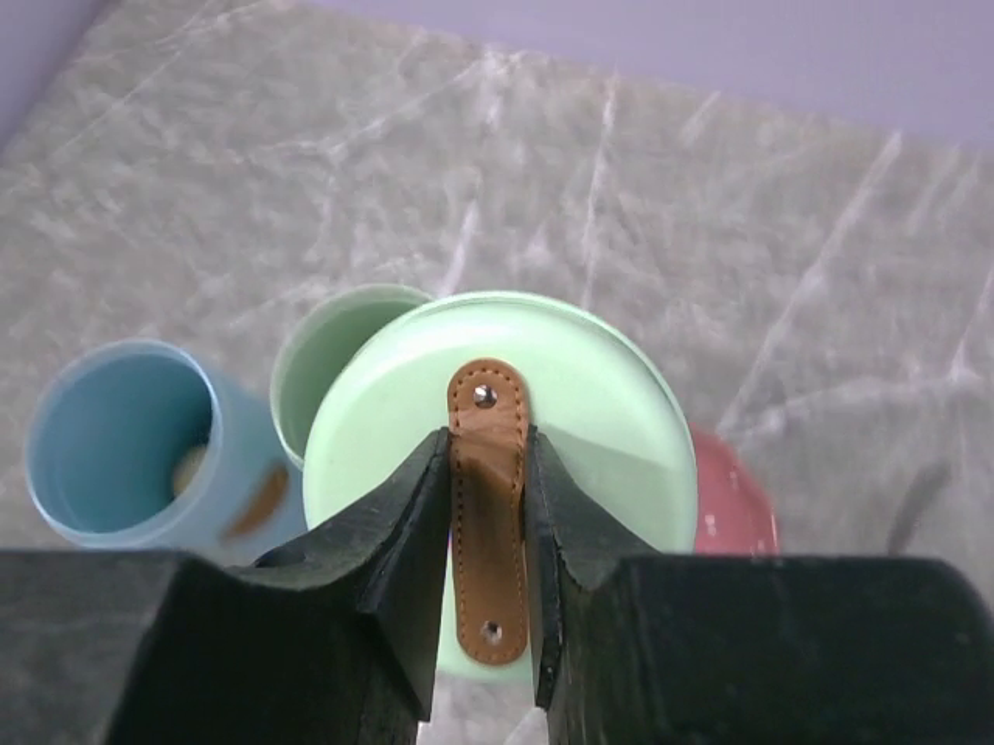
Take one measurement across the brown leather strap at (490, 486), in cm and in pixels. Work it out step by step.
Physical span ≈ 7.8 cm
Opposite edges: (487, 359), (495, 663)
Span in the image = √((495 - 487)² + (663 - 359)²) = 304 px
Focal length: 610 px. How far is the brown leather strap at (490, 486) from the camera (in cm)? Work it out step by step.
Depth = focal length · physical span / span in the image = 610 · 7.8 / 304 = 15.7 cm
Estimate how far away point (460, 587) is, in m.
0.15
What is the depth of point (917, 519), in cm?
40.6
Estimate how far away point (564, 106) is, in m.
0.54
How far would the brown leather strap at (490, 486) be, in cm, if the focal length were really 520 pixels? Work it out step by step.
Depth = focal length · physical span / span in the image = 520 · 7.8 / 304 = 13.3 cm
